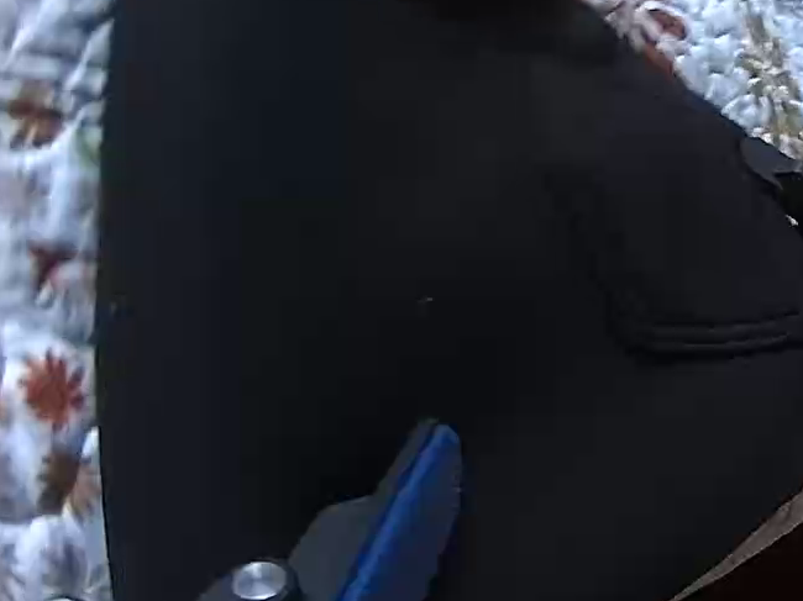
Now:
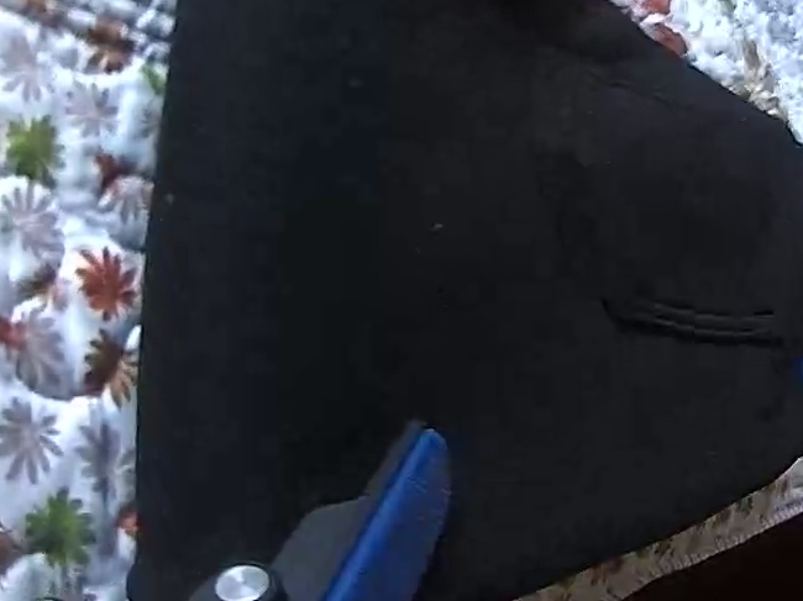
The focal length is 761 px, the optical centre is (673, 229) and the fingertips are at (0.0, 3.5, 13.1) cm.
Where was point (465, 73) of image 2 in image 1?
[438, 90]
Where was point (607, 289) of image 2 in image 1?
[617, 310]
